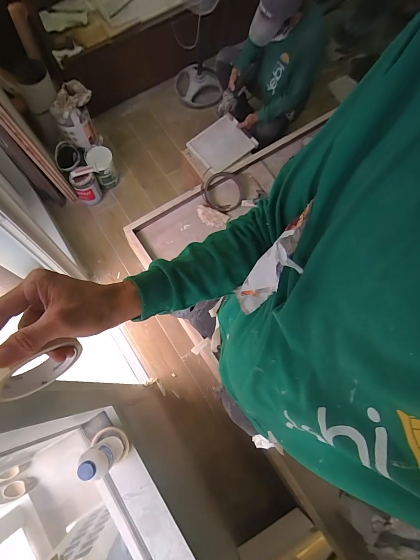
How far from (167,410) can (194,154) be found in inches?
63.19

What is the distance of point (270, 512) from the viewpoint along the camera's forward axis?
1.334m

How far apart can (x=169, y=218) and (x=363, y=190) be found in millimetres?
1568

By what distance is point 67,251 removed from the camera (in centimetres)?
194.1

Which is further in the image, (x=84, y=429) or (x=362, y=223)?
(x=84, y=429)

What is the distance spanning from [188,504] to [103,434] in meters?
1.032

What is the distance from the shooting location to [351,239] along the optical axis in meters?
0.252

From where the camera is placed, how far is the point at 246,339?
435 mm

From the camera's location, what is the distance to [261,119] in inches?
81.59

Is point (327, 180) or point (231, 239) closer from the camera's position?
point (327, 180)

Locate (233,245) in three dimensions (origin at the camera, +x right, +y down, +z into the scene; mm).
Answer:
(24, -36, 357)

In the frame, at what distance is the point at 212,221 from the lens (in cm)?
176.0

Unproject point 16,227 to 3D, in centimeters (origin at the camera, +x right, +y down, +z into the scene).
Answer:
(-78.1, -20.1, 112.0)

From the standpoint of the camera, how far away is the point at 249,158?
1924 mm

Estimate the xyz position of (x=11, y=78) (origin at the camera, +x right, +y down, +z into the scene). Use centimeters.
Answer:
(-130.9, -127.5, 197.5)

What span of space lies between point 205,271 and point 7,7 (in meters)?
2.515

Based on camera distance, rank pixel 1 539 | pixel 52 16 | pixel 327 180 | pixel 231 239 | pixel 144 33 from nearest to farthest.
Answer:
pixel 327 180 < pixel 231 239 < pixel 1 539 < pixel 52 16 < pixel 144 33

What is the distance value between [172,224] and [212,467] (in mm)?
1440

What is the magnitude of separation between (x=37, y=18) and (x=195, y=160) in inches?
52.72

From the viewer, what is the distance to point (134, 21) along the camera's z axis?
89.51 inches

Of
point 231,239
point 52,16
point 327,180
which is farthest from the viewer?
point 52,16

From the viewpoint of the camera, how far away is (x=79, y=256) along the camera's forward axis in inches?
78.49

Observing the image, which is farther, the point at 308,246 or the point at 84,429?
the point at 84,429
